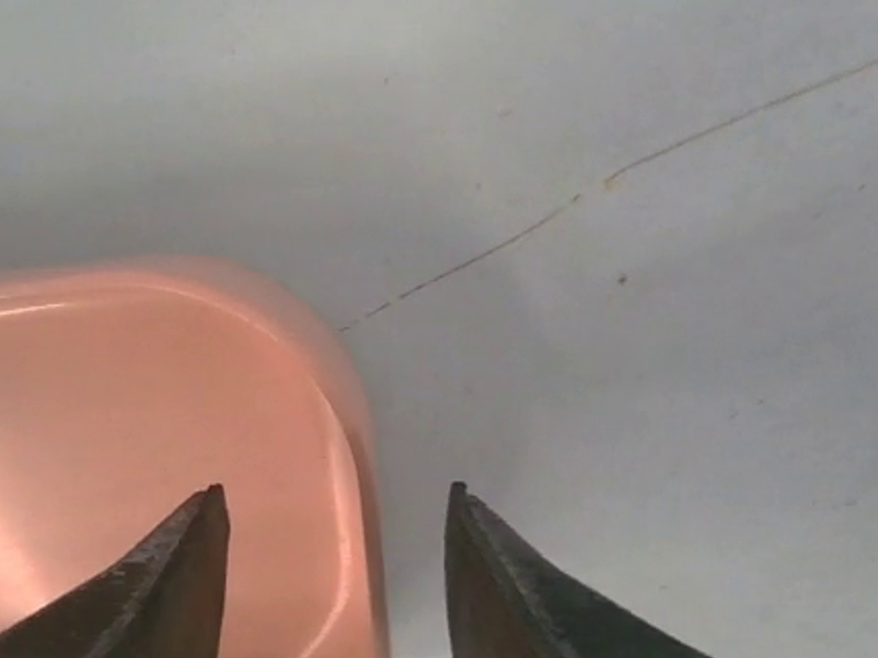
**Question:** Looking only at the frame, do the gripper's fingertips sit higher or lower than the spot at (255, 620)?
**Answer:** In the frame, the gripper's fingertips appear higher than the spot at (255, 620).

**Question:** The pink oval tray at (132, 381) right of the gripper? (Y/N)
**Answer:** N

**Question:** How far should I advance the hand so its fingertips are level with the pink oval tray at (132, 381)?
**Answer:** Around 1.4 inches to go.

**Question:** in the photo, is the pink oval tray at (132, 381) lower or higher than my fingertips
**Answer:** The pink oval tray at (132, 381) is higher in the photo.

